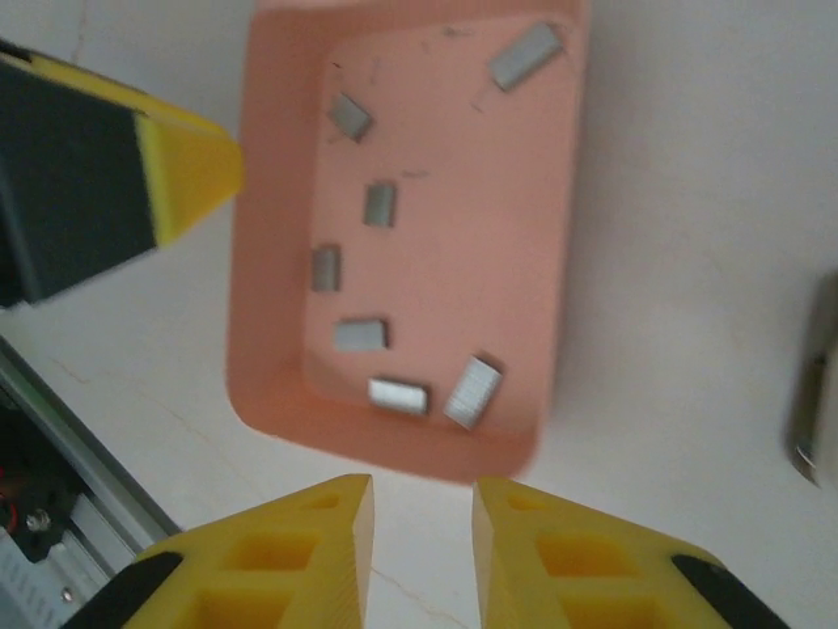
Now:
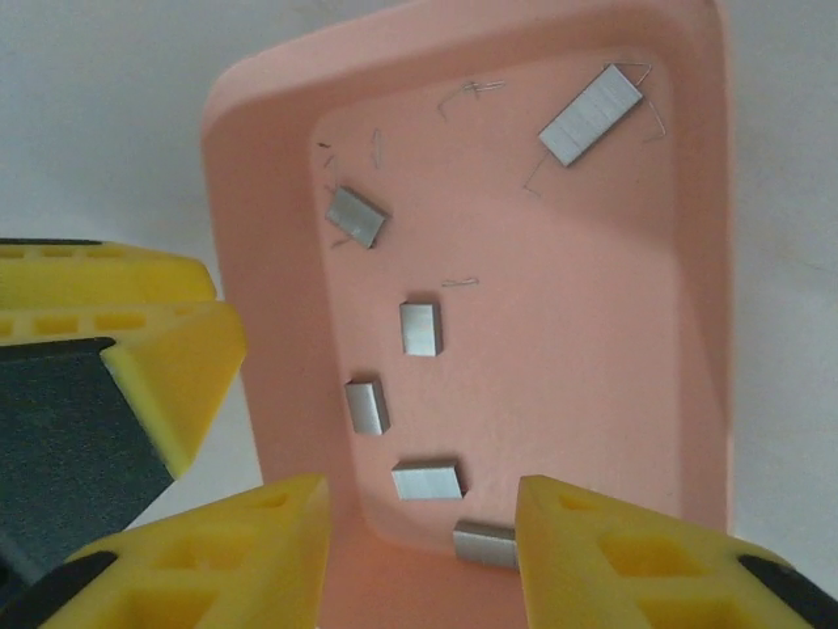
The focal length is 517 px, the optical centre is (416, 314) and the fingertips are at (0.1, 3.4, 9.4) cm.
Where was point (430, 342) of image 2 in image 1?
[384, 218]
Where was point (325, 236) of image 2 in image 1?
[323, 132]
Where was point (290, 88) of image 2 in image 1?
[319, 3]
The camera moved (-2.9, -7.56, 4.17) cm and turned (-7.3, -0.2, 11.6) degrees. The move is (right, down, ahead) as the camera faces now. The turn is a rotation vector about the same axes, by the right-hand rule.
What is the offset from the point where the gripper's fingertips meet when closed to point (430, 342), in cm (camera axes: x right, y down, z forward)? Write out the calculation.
In image 1: (384, 218)
Lens distortion: small
Without the rotation = (384, 218) rotated by (7.3, 0.2, -11.6) degrees = (359, 157)
Disparity in y = 157 - 342 = -185 px
Pixels from centre = 157 - 314 = -157 px
Depth = (focal length * move down - pixels from centre * move ahead) / disparity = (517 * (-7.56) - (-157) * 4.17) / (-185) = (-3908.52 - (-654.69)) / (-185) = -3253.83 / (-185) = 17.6 cm
Right of the camera = (x - centre x) * depth / focal length = (430 - 416) * 17.6 / 517 = 0.5 cm
Down from the camera = (y - centre y) * depth / focal length = (342 - 314) * 17.6 / 517 = 1.0 cm
Offset = (right, down, depth) - fingertips = (0.5, 1.0, 17.6) - (0.1, 3.4, 9.4) = (0.4, -2.4, 8.2) cm
If I closed now, would that point be between the fingertips? no
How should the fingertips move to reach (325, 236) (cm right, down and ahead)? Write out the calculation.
In image 1: (323, 132)
Lens distortion: small
Without the rotation = (323, 132) rotated by (7.3, 0.2, -11.6) degrees = (277, 79)
Disparity in y = 79 - 236 = -157 px
Pixels from centre = 79 - 314 = -235 px
Depth = (focal length * move down - pixels from centre * move ahead) / disparity = (517 * (-7.56) - (-235) * 4.17) / (-157) = (-3908.52 - (-979.95)) / (-157) = -2928.57 / (-157) = 18.7 cm
Right of the camera = (x - centre x) * depth / focal length = (325 - 416) * 18.7 / 517 = -3.3 cm
Down from the camera = (y - centre y) * depth / focal length = (236 - 314) * 18.7 / 517 = -2.8 cm
Offset = (right, down, depth) - fingertips = (-3.3, -2.8, 18.7) - (0.1, 3.4, 9.4) = (-3.4, -6.2, 9.3) cm
If I closed now, would that point be between the fingertips? no
